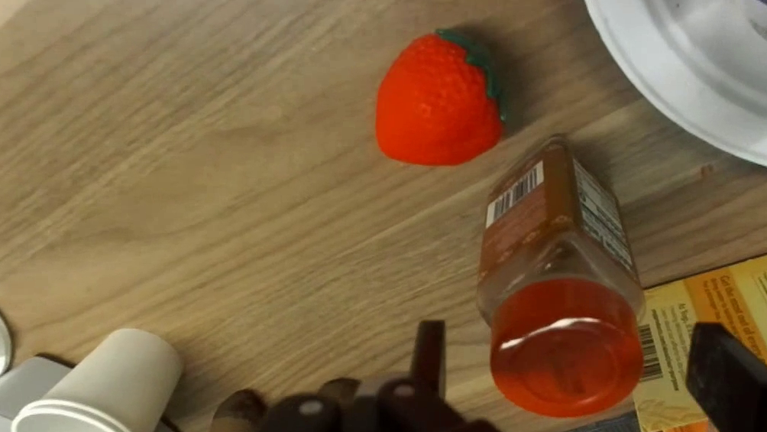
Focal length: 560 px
If the red-orange strawberry-shaped toy were shoved straight toward the red-capped spice bottle seen at [558, 244], which way would it slide in the camera's view, right or left?
1) left 2) right
2) right
In a horizontally flipped copy of this image, which side of the red-capped spice bottle seen at [558, 244] would the red-orange strawberry-shaped toy be on, left or right?
1) right 2) left
1) right
